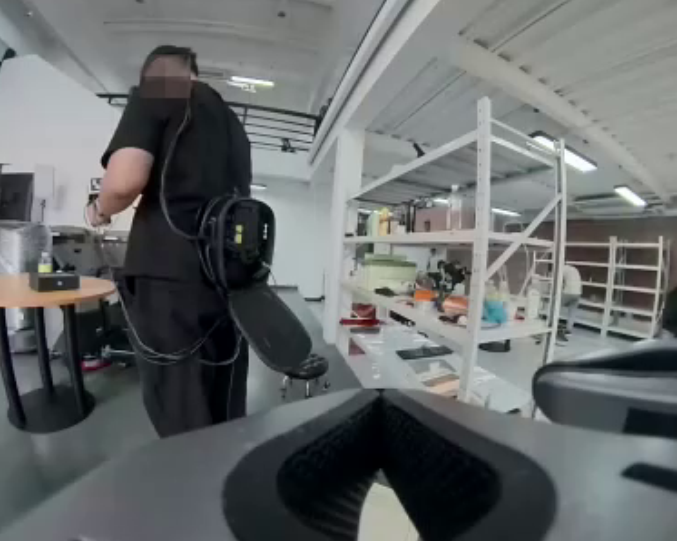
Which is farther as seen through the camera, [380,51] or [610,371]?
[380,51]

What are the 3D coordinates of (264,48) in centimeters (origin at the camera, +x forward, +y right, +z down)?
(480.7, -173.1, -468.3)

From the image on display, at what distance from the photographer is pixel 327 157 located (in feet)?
11.85

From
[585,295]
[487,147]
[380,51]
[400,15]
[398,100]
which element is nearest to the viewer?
[487,147]

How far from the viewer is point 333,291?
9.240 feet

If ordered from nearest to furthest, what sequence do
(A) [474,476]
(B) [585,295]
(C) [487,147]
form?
1. (A) [474,476]
2. (C) [487,147]
3. (B) [585,295]

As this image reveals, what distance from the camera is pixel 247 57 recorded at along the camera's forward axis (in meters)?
5.11

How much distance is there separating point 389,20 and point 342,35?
3349mm

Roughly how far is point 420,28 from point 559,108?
1501 millimetres

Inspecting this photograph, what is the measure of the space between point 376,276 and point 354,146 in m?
1.50

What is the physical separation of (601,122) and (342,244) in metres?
3.01

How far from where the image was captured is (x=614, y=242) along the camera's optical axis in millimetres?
3558

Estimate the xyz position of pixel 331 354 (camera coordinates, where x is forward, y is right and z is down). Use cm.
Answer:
(255.0, -7.6, 79.5)

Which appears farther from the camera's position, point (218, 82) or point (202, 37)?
point (218, 82)

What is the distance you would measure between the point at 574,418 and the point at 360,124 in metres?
2.84

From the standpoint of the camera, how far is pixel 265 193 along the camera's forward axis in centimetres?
549.0

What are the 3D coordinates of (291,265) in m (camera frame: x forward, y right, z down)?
(5.828, -1.001, -0.091)

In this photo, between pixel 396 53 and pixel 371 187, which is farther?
pixel 371 187

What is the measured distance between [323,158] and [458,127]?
1843 mm

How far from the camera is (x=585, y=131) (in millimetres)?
1760

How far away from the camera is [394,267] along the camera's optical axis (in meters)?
1.99

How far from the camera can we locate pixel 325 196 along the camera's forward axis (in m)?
5.76

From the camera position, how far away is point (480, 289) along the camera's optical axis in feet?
3.09
